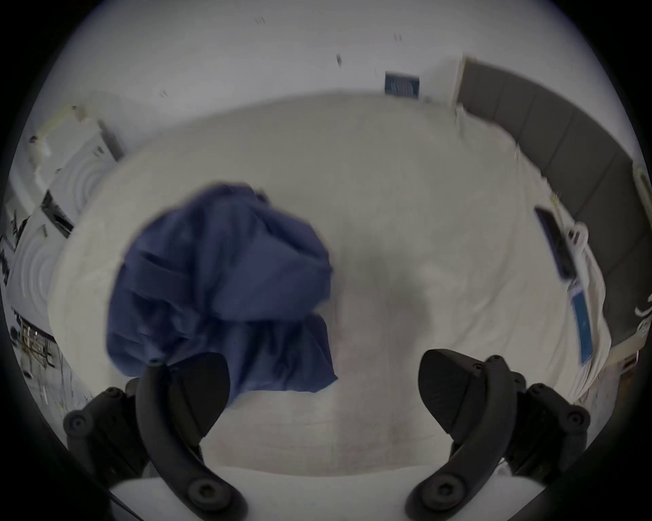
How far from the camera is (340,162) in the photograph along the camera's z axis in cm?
24.3

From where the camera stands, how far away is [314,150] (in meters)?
0.262

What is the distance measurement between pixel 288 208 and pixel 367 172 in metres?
0.114

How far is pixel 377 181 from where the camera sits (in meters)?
0.223

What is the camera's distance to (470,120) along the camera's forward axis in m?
0.334

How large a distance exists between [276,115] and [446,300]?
48.0 cm

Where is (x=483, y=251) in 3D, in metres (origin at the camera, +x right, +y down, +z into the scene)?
(0.178, -0.011, 0.173)

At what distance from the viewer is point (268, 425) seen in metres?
0.117

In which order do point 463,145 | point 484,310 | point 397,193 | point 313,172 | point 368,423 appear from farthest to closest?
point 463,145 > point 313,172 > point 397,193 > point 484,310 > point 368,423

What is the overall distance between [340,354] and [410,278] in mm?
92

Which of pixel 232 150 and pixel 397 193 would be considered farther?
pixel 232 150

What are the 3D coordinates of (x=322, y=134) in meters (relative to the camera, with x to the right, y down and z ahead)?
(-0.007, -0.217, 0.285)

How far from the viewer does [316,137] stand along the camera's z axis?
281 mm

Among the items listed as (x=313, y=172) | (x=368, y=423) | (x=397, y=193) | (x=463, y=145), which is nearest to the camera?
(x=368, y=423)

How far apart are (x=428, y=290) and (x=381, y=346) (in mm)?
67

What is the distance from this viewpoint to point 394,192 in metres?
0.214

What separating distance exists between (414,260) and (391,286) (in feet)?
0.122

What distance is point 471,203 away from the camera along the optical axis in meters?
0.202

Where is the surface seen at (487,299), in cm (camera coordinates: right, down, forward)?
(16.5, 3.9, 15.0)

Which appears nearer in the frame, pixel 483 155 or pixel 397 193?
pixel 397 193

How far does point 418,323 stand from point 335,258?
0.096 m

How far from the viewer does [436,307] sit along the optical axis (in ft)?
0.505

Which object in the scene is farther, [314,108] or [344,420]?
[314,108]
